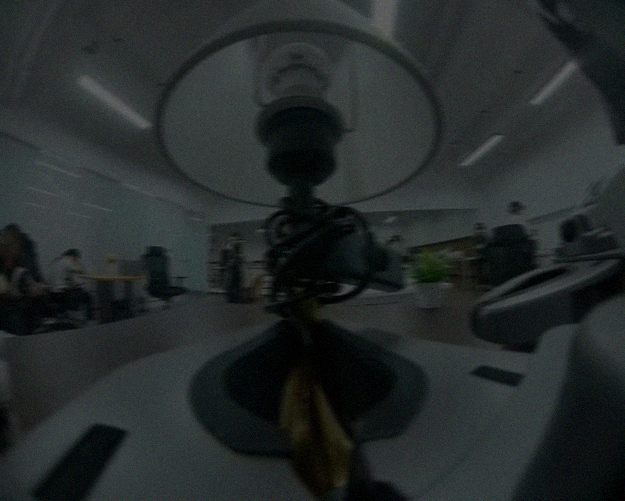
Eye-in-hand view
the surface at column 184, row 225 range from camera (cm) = 358
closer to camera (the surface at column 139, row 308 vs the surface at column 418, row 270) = surface at column 418, row 270
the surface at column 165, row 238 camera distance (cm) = 304
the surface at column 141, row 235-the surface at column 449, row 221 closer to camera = surface at column 141, row 235
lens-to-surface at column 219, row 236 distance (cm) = 546
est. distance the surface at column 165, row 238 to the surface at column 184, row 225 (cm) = 64
